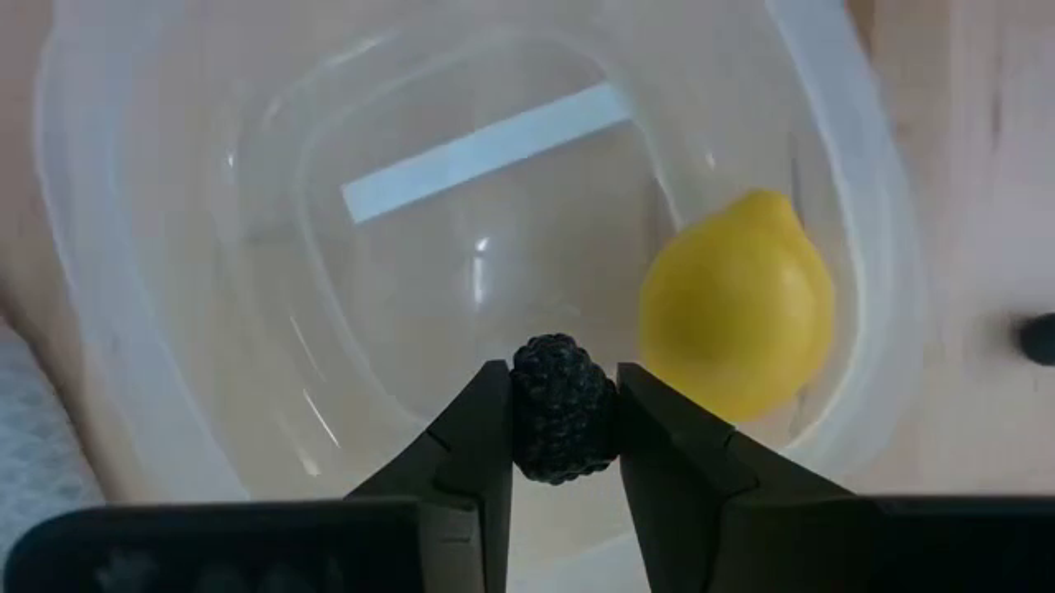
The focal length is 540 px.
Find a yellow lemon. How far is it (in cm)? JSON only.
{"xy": [737, 305], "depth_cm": 11.3}
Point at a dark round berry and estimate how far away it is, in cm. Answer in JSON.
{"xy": [562, 409], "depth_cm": 9.5}
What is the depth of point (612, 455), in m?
0.099
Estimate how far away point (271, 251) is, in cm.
16.2
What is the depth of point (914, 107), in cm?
15.2
